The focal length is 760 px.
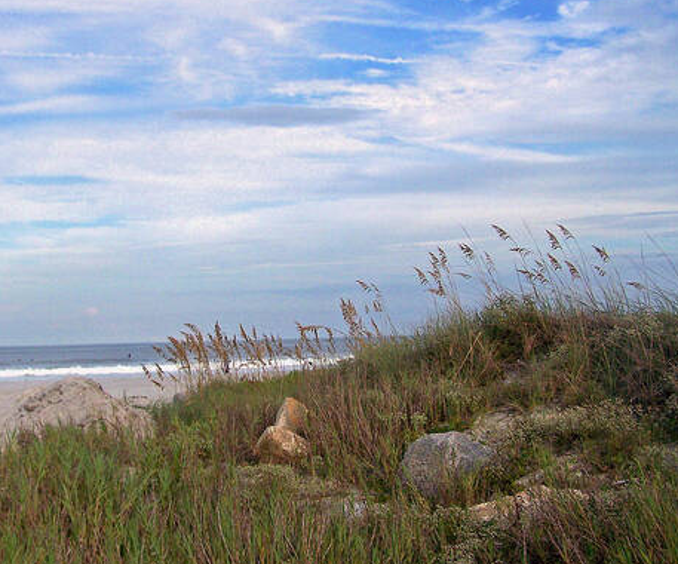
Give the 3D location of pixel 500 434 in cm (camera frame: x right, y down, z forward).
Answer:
(148, 139, 695)

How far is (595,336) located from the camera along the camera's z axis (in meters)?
8.37

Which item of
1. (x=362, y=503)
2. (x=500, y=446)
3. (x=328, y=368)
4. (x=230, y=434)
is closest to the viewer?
(x=362, y=503)

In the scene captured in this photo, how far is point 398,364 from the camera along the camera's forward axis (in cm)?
924

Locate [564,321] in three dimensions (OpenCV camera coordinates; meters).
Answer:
(2.66, 0.47, 8.96)

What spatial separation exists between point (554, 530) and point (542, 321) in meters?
5.16

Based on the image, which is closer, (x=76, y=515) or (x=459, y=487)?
(x=76, y=515)

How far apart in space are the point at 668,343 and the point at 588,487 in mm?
3347

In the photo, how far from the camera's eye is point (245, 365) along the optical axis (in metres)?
11.3

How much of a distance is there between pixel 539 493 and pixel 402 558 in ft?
3.40

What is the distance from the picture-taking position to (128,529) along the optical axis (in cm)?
428

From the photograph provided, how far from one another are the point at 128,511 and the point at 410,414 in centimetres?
360

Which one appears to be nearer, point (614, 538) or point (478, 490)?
point (614, 538)

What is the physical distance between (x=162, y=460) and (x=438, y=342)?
4.30m

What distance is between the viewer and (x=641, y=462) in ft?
16.2

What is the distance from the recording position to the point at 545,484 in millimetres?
5182

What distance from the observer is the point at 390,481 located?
6412 millimetres

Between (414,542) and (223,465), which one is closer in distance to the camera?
(414,542)

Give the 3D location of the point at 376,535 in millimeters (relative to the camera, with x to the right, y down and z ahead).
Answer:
(200, 1368, 4119)

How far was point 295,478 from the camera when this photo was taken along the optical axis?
610 centimetres

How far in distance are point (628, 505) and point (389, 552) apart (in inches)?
53.5

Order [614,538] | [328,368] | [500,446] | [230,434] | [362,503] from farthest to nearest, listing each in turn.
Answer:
[328,368]
[230,434]
[500,446]
[362,503]
[614,538]

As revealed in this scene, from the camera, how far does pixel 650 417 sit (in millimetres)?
6525
